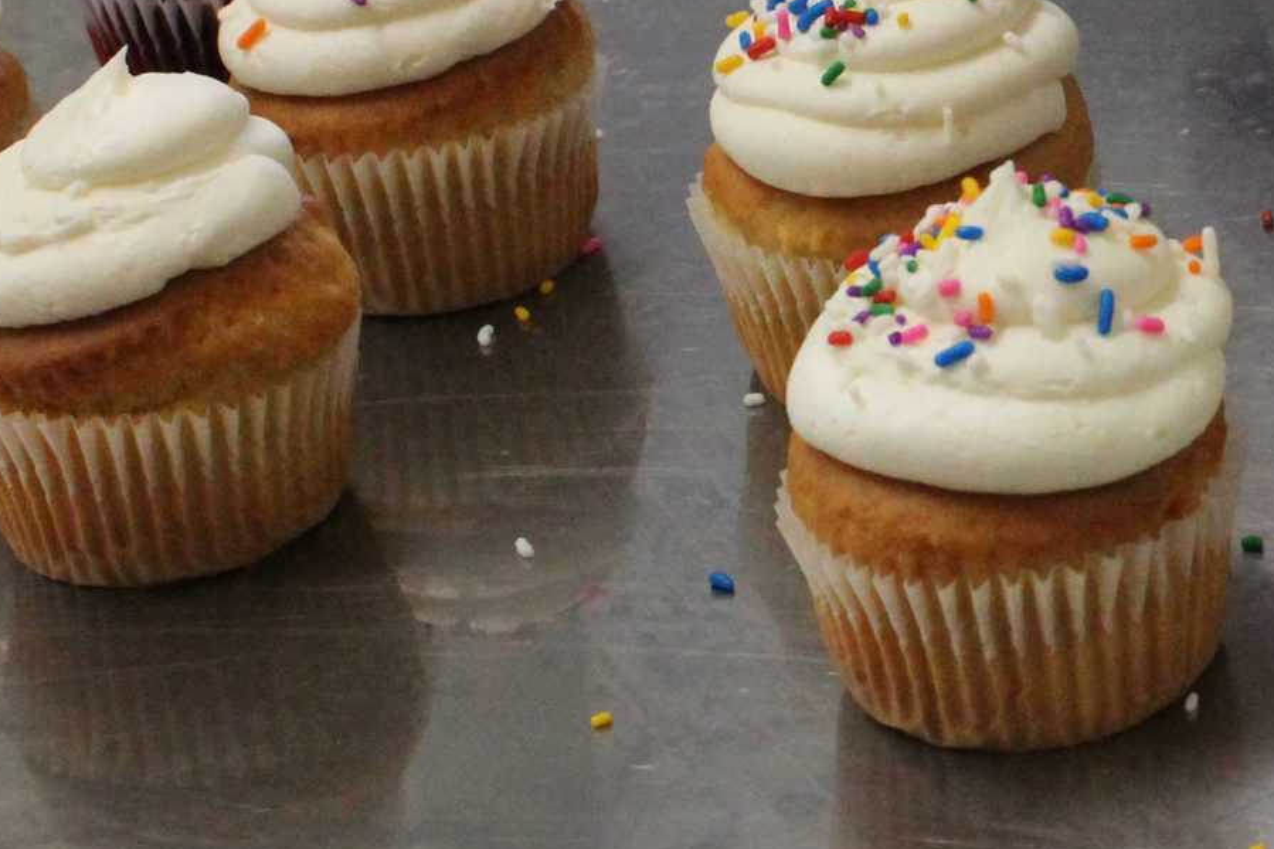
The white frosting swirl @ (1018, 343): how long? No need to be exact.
7 centimeters
